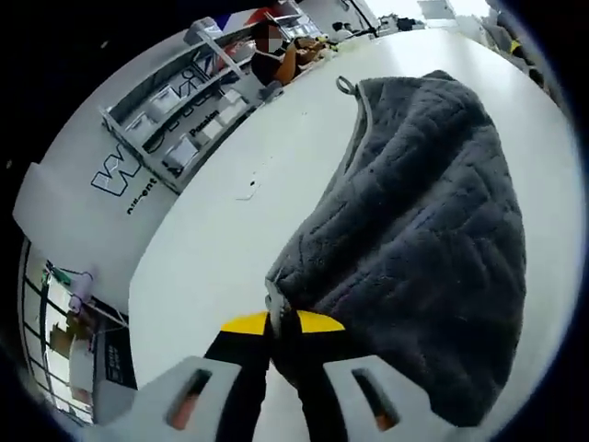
What's the range from the camera to pixel <236, 218>? [centimeters] Answer: 29.7
Guess how far pixel <231, 117> is from the lens. [centimeters] Answer: 217.5
Next: pixel <339, 277> or pixel <130, 181>, which is closer to the camera? Answer: pixel <339, 277>
Estimate the camera's range to pixel <382, 72>. [centimeters] Answer: 34.7
Which is closest to the camera between pixel <250, 154> and pixel <170, 169>? Answer: pixel <250, 154>
How far apart, point to point, are pixel <170, 169> and pixel <339, 277>? [centimeters] Answer: 248.8
